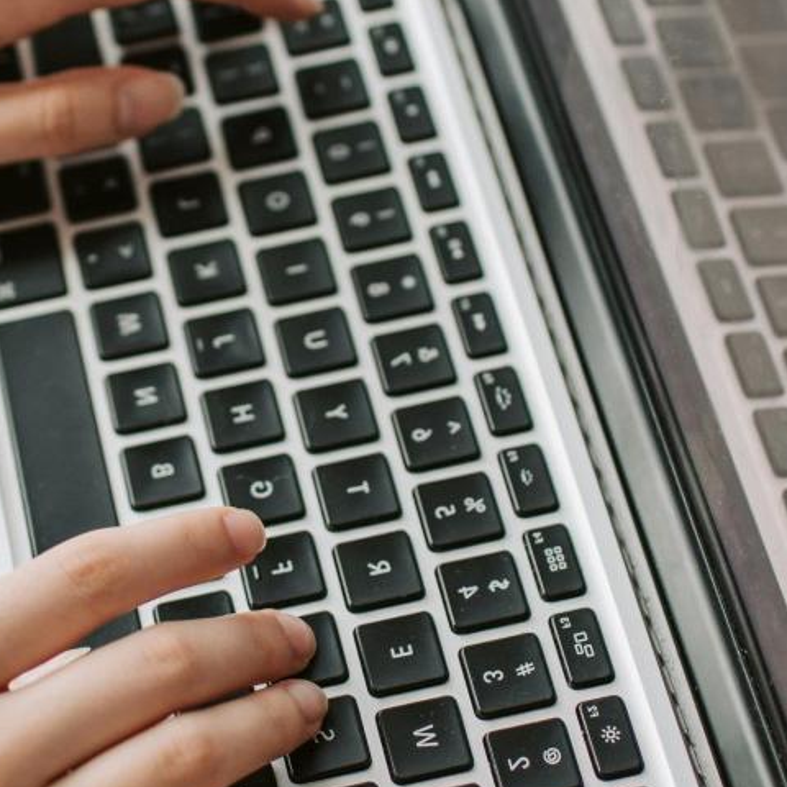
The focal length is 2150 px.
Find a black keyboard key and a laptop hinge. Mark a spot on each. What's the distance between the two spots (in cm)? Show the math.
Black keyboard key: at (58, 436), depth ≈ 51.1 cm
Laptop hinge: at (620, 428), depth ≈ 50.4 cm
Difference in the image plane ≈ 13.2 cm
Depth difference = 51.1 - 50.4 = 0.7 cm
Distance = sqrt(difference in the image plane^2 + depth difference^2) = sqrt(13.2^2 + 0.7^2) = 13.2 cm
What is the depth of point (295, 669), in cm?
47.7
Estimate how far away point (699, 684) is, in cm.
47.8
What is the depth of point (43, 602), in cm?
47.1
